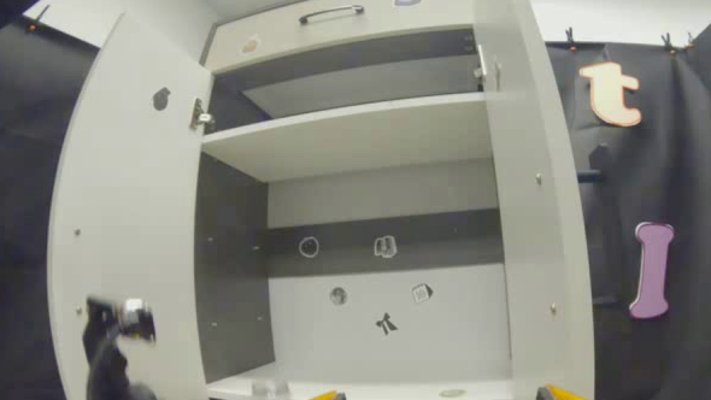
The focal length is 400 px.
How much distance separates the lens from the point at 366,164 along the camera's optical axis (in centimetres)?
77.8

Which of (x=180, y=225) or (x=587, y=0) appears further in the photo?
(x=587, y=0)

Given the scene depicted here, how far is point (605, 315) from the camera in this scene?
2.594 feet

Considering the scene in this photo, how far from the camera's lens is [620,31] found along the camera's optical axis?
40.45 inches

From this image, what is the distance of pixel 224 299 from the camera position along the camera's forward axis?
0.651 m

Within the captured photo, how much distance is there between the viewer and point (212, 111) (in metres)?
0.645

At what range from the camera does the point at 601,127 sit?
0.915 m

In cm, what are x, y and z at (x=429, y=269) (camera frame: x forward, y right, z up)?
(75.5, 14.8, -15.8)

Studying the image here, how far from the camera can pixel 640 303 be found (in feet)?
2.511

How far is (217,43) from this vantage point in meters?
0.659

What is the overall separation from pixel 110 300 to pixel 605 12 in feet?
5.512

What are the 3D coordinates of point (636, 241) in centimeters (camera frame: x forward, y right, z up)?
(80.2, 72.3, -10.5)

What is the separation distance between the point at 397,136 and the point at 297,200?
332mm

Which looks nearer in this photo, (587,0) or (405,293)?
(405,293)

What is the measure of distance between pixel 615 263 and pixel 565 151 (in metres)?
0.825

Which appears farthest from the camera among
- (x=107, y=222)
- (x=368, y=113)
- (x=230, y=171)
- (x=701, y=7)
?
(x=701, y=7)

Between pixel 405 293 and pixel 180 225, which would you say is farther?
pixel 405 293

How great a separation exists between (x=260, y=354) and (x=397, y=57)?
70.4cm

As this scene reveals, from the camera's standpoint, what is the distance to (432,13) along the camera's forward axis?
555mm

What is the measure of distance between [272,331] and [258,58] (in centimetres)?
63.4

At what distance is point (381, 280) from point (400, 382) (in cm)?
25.9

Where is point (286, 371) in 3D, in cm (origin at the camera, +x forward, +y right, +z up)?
(70.6, -15.5, -38.5)

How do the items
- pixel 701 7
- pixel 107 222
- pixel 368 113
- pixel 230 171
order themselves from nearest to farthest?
1. pixel 107 222
2. pixel 368 113
3. pixel 230 171
4. pixel 701 7
